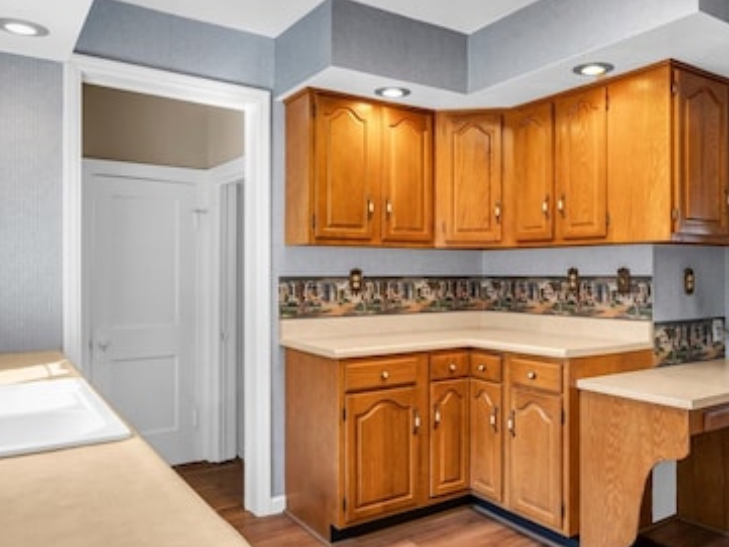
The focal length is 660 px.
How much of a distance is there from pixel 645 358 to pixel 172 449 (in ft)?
9.81

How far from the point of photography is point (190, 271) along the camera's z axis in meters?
4.40

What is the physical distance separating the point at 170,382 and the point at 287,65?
2168mm

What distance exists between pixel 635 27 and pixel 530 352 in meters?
1.44

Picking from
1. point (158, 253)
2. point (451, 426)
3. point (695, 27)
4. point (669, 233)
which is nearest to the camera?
point (695, 27)

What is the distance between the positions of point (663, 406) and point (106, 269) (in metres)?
3.21

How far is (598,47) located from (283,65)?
1.60 m

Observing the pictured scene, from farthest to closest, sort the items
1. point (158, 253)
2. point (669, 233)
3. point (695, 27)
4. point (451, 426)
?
point (158, 253)
point (451, 426)
point (669, 233)
point (695, 27)

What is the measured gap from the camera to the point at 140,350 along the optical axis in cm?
425

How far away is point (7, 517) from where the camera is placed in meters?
1.02

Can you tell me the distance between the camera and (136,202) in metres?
4.23

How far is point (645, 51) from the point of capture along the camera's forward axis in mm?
2591

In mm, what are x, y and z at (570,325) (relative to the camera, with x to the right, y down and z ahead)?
(1153, 294, 3564)

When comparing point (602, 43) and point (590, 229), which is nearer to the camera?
point (602, 43)

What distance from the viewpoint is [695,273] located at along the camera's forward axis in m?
3.28

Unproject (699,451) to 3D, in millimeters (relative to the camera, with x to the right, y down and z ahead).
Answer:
(1667, 885, 3096)

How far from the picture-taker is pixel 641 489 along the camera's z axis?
255cm

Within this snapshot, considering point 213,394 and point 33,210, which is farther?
point 213,394

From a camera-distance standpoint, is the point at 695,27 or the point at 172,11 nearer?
the point at 695,27

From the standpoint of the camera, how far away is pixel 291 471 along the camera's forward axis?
3.48 m

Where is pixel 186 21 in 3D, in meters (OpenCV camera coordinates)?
(-0.83, -1.21, 3.28)

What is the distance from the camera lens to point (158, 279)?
4302mm

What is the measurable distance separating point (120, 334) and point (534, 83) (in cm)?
283
